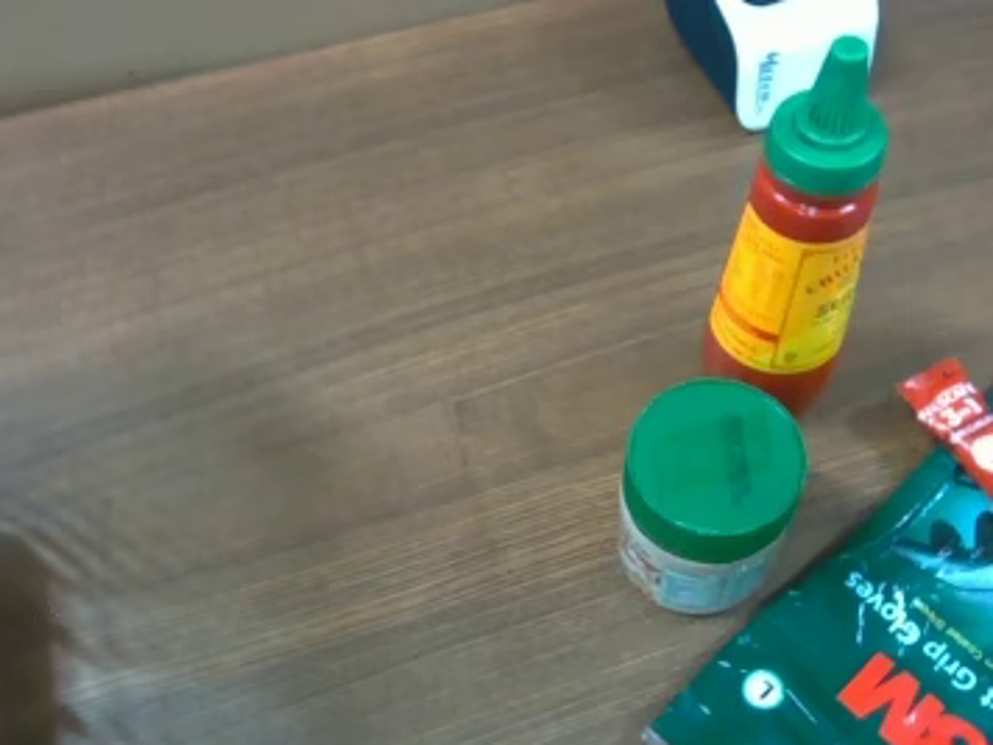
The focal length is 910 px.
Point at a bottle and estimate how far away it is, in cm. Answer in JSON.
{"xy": [779, 311], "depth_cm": 35.8}
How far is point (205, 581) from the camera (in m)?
0.396
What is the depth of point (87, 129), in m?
0.524
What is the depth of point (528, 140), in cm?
51.6
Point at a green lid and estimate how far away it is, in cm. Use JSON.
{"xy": [718, 458], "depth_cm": 32.7}
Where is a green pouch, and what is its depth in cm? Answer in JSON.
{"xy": [916, 687], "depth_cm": 35.8}
